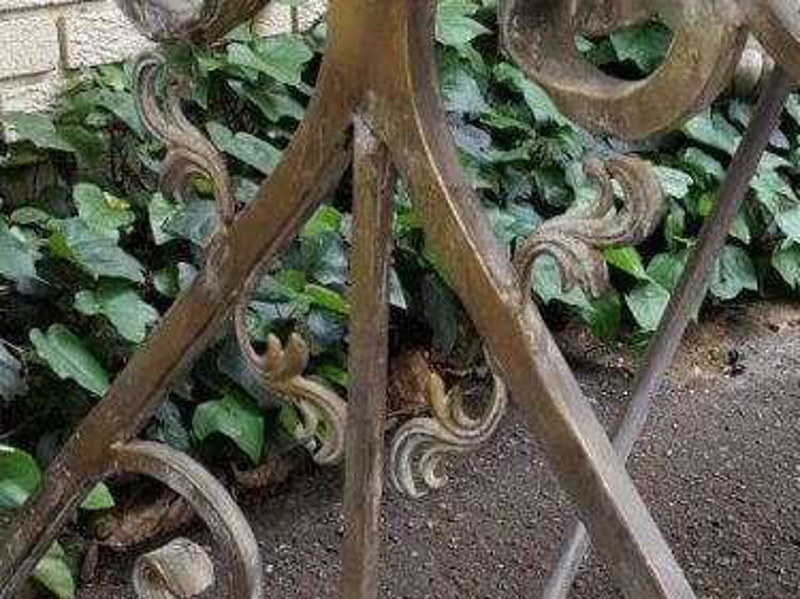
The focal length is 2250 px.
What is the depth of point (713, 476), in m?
1.972
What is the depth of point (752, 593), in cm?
178.0
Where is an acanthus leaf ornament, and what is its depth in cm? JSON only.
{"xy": [594, 224], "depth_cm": 102.8}
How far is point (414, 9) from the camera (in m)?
1.049
